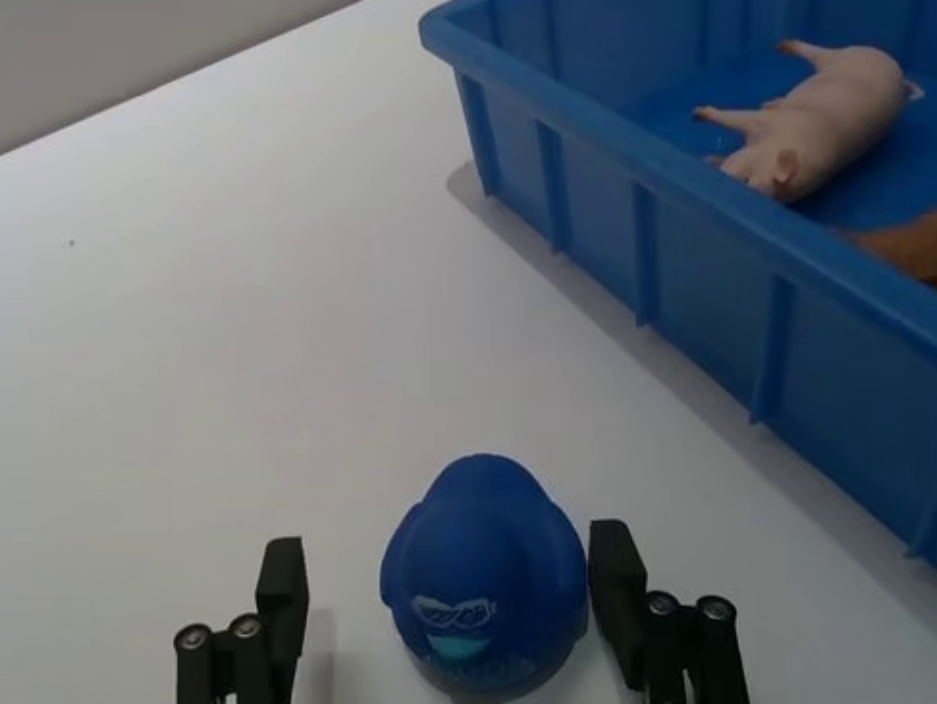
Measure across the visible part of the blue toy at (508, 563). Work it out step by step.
Actual size: about 4.7 cm
Edges: (408, 649), (566, 514)
Apparent size = sqrt((566 - 408)^2 + (649 - 514)^2) = 208 px
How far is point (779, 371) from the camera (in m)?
0.184
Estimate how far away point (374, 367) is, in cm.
24.1
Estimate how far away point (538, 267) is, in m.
0.261
